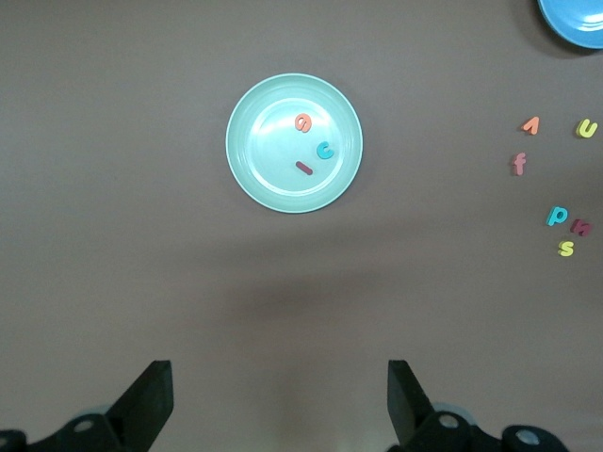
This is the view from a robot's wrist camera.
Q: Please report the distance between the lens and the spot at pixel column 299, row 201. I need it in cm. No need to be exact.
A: Around 55 centimetres
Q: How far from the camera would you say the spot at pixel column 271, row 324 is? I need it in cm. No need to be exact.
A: Around 60 centimetres
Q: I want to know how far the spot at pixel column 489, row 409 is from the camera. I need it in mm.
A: Around 640 millimetres
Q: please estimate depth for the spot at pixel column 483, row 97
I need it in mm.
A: Around 541 millimetres
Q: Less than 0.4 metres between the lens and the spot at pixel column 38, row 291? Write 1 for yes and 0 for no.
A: 0
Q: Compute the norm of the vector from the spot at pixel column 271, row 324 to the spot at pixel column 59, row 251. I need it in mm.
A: Around 356 millimetres
